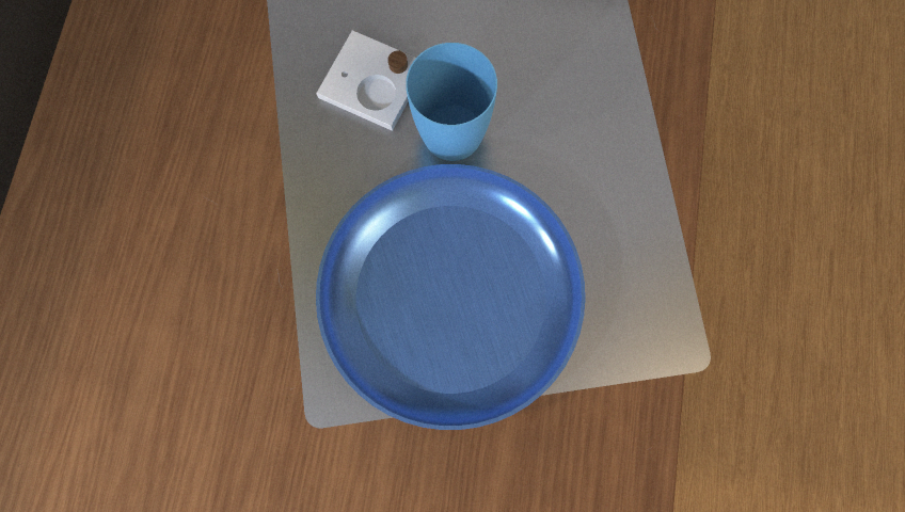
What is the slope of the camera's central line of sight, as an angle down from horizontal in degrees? 77 deg.
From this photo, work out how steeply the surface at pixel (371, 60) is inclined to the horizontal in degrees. 0 deg.
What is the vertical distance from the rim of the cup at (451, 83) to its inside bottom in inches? 4 inches.
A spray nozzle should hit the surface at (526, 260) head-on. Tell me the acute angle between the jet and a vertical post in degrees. 0 deg.
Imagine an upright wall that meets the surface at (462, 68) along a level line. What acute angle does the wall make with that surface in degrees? 4 deg.
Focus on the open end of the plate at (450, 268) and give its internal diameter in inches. 9 inches.
